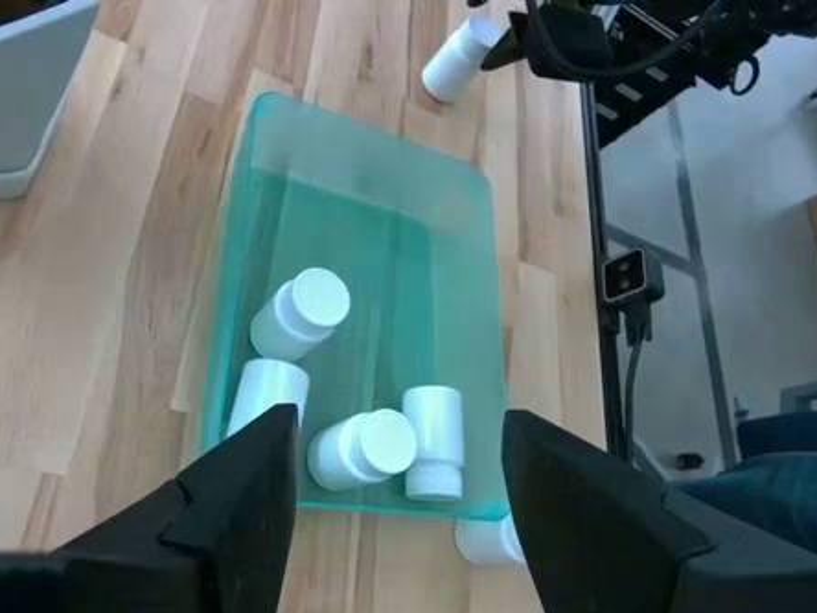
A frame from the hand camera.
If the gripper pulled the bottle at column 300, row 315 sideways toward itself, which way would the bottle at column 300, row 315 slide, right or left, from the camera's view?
right
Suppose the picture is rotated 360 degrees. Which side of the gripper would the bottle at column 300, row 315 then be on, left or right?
left
